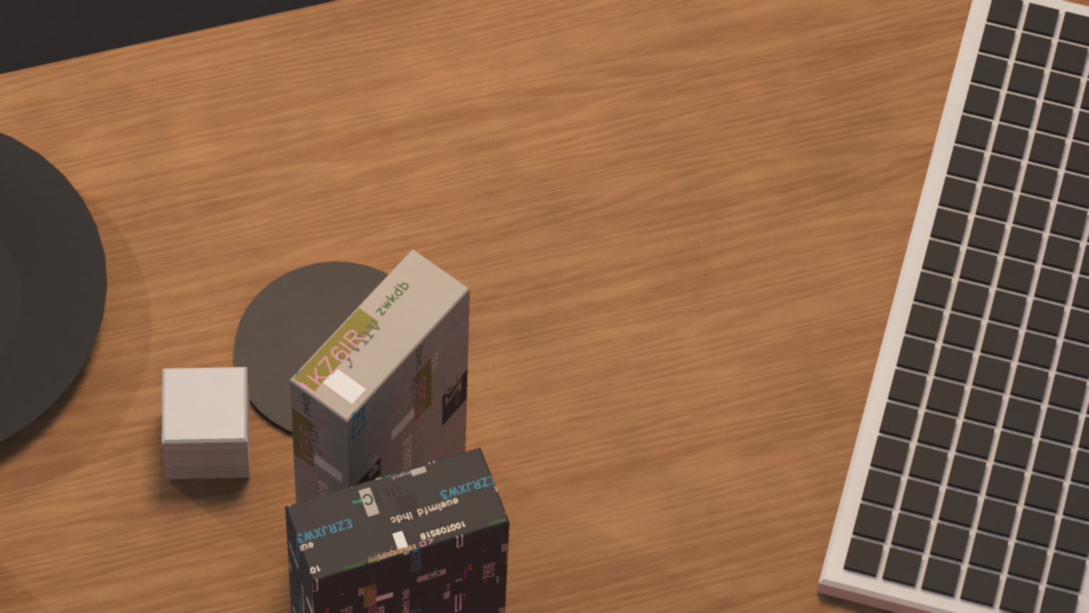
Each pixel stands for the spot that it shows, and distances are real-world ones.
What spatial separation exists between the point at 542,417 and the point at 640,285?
8.9 centimetres

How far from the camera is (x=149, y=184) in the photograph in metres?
2.057

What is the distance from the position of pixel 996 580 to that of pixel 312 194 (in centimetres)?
39.6

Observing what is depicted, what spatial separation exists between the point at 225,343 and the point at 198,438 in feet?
0.277

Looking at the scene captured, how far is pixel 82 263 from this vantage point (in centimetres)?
201.7

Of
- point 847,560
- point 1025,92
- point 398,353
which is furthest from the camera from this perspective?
point 1025,92

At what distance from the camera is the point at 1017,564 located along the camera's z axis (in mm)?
1949

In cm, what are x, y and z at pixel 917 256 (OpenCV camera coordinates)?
(18.5, -2.5, 203.4)

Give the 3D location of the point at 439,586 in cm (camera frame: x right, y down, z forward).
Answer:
(-4.6, 12.4, 181.2)

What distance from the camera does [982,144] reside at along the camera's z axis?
6.768 feet

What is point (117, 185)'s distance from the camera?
2056 millimetres

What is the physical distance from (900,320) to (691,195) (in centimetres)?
12.8

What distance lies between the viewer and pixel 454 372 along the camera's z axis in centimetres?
189.0

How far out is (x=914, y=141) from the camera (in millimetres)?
2083

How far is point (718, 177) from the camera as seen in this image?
6.787ft

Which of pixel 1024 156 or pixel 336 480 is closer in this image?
pixel 336 480

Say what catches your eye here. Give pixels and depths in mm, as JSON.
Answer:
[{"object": "keyboard", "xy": [985, 346], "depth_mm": 2006}]

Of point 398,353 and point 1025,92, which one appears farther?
point 1025,92
